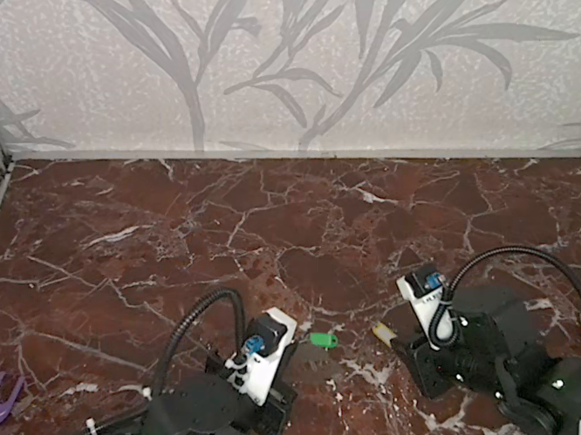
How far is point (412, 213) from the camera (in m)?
1.158
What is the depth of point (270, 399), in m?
0.639
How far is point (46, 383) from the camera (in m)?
0.944
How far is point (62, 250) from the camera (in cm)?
110.2
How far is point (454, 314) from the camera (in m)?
0.657
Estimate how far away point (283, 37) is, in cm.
108.8
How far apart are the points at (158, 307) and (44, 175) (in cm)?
38.0
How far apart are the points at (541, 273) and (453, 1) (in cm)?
47.2
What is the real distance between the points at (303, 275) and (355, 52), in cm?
39.6
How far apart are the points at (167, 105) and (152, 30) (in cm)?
15.9
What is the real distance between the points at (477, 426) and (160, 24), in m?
0.793
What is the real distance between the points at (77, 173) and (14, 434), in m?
0.496
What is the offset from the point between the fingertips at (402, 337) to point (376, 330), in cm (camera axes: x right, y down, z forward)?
-1.0, 2.0, 15.9
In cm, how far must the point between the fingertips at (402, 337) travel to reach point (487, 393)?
17.7
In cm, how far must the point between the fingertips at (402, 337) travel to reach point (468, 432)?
18.9
